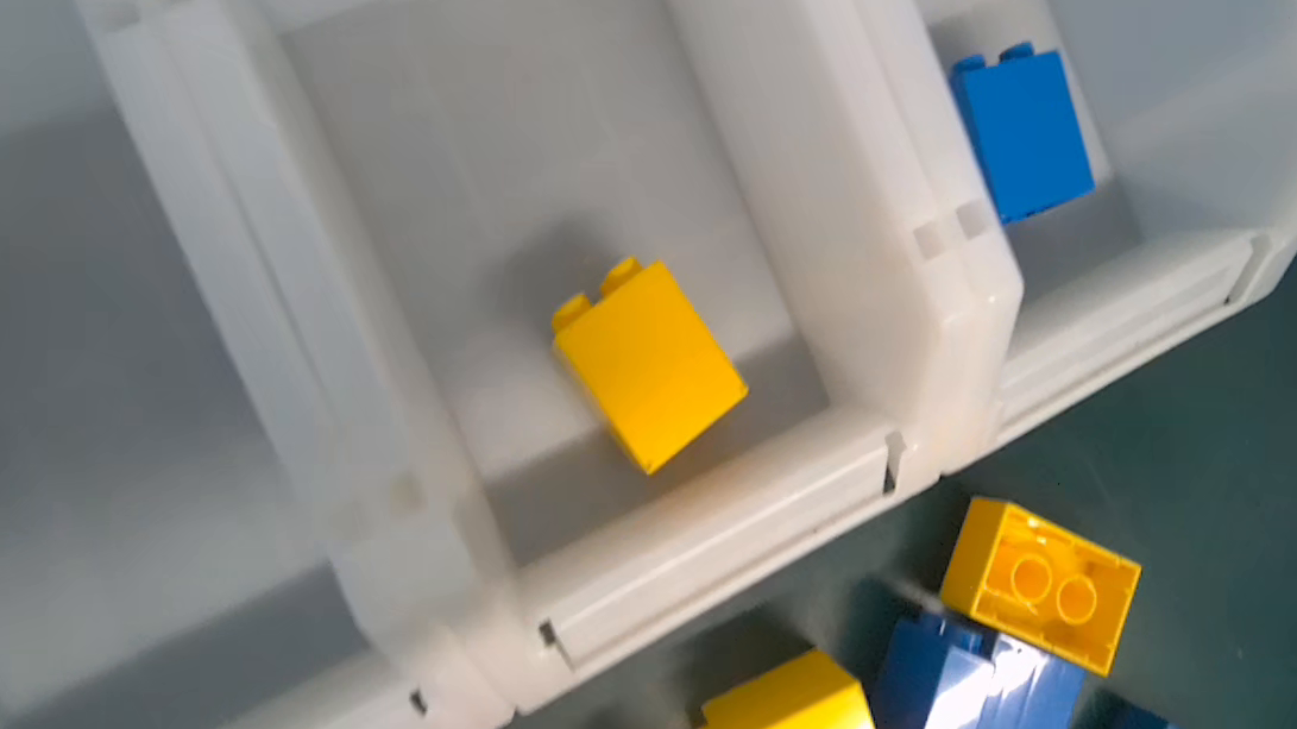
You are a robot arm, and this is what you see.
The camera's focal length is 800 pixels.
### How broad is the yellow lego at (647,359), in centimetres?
~3 cm

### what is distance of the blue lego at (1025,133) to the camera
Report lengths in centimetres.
~22 cm

